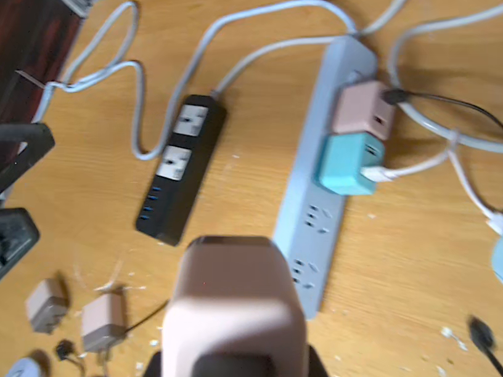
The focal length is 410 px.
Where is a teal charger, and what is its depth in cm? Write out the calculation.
Pixel: (354, 152)
Opposite edges: (344, 194), (358, 132)
Size in the image = sqrt((358 - 344)^2 + (194 - 132)^2) = 64 px
Actual size ≈ 4.5 cm
Distance from the camera = focal length * actual size / size in the image = 410 * 4.5 / 64 = 28.8 cm
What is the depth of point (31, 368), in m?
0.470
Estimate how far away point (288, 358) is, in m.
0.067
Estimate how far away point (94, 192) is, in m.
0.565
